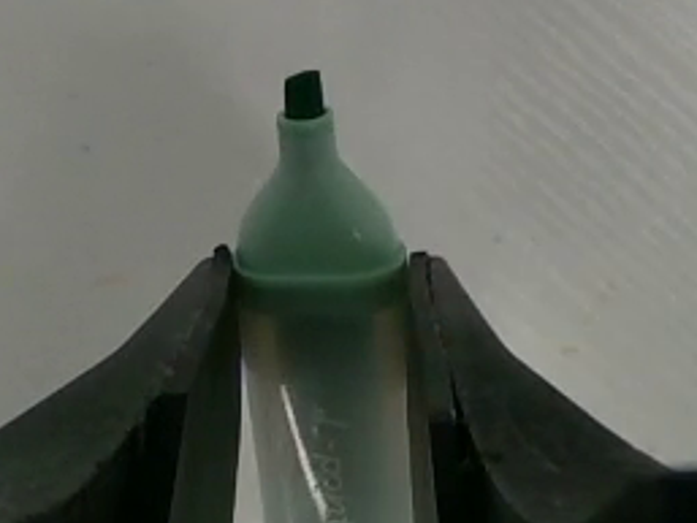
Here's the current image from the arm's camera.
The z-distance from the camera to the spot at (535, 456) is 83 millimetres.
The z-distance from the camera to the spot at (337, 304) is 149 millimetres.
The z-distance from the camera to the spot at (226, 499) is 124 millimetres.
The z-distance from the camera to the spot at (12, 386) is 231 millimetres.
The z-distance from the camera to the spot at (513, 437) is 87 millimetres.
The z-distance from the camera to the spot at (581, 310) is 208 millimetres.
